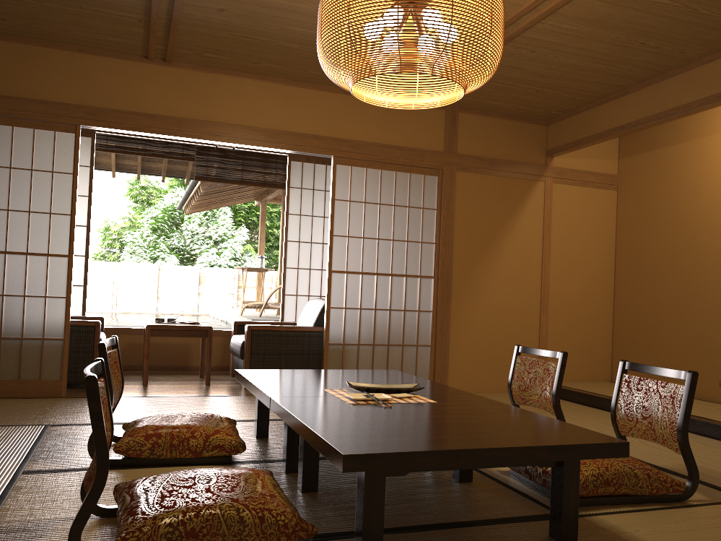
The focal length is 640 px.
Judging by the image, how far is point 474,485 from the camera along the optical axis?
2768 mm

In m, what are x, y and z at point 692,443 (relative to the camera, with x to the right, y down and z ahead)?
(2.01, 1.05, 3.85)

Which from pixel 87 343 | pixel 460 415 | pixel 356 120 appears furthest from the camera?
pixel 356 120

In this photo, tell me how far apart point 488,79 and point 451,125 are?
2891 mm

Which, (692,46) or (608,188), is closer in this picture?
(692,46)

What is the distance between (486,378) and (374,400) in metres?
3.15

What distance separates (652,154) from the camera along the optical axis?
5.79 m

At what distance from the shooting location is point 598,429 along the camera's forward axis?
417 cm

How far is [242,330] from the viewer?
6.04 meters

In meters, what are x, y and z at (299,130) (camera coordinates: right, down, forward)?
(-0.49, -1.12, 5.14)

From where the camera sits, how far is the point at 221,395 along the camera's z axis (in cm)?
490

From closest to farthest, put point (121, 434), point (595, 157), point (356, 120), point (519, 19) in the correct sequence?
point (121, 434), point (519, 19), point (356, 120), point (595, 157)

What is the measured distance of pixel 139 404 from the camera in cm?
438

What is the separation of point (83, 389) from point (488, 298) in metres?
3.42

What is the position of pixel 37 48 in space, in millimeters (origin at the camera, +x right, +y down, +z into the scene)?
(-2265, -1556, 4524)

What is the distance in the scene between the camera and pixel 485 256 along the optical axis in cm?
568

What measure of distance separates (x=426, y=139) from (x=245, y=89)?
1.57 meters

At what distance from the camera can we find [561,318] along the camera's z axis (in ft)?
19.5

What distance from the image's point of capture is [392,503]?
2.48 m

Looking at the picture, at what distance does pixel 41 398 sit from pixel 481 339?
3.51 meters

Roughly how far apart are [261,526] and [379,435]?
17.6 inches

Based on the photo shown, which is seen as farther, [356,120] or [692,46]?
[356,120]

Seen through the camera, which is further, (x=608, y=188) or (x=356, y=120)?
(x=608, y=188)
